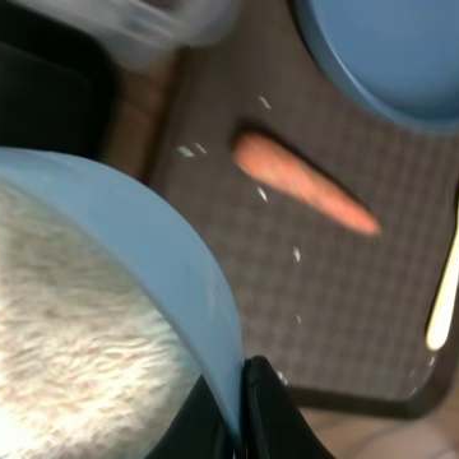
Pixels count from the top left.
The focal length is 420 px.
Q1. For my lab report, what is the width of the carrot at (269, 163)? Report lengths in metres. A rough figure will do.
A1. 0.02 metres

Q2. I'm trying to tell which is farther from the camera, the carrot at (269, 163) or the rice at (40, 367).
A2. The carrot

